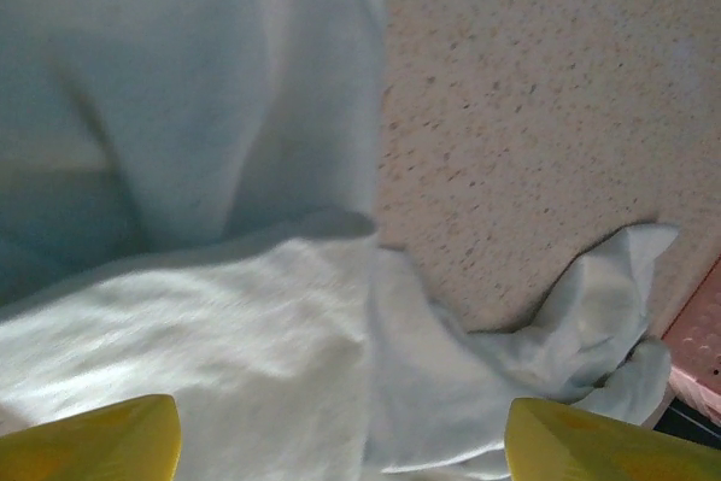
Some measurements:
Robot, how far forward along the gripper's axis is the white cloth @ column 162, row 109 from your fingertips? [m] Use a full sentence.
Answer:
Counting only the direction the gripper points, the white cloth @ column 162, row 109 is ahead of the jaw tips by 0.068 meters.
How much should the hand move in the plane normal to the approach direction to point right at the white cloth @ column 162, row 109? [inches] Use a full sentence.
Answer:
The in-plane displacement from the gripper axis to the white cloth @ column 162, row 109 amounts to 2.0 inches to the left and 1.9 inches up.
